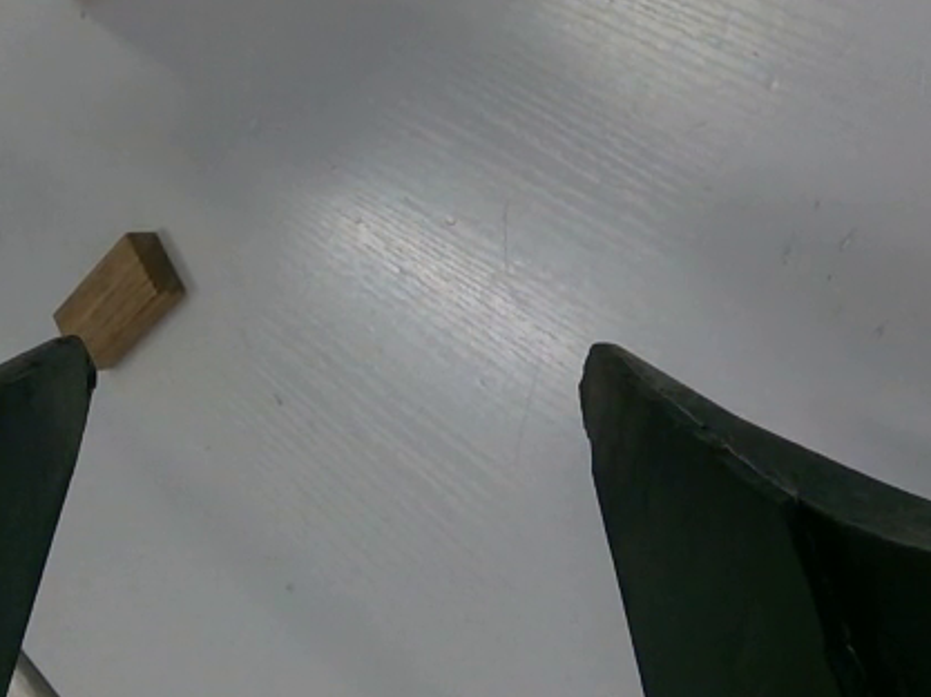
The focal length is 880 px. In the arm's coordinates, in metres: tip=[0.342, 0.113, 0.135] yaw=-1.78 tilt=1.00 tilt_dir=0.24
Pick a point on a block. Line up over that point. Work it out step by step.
Block: at (130, 289)
Where the gripper would land: (590, 308)
Gap right in the picture ≈ -0.177 m
Gap up in the picture ≈ 0.001 m
Picture right, in the arm's axes = (cos(yaw), sin(yaw)) = (cos(-1.78), sin(-1.78)) = (-0.208, -0.978)
Picture up, in the arm's axes = (-sin(yaw), cos(yaw)) = (0.978, -0.208)
Move = gap right × picture right + gap up × picture up = -0.177 × (-0.208, -0.978) + 0.001 × (0.978, -0.208) = (0.038, 0.173) m
Target = tip + move = (0.342, 0.113) + (0.038, 0.173) = (0.380, 0.286) m
Distance to move = √(0.038² + 0.173²) = 0.177 m
Lined up before moving (within 0.02 m)? 0.177 ≥ 0.02, so no
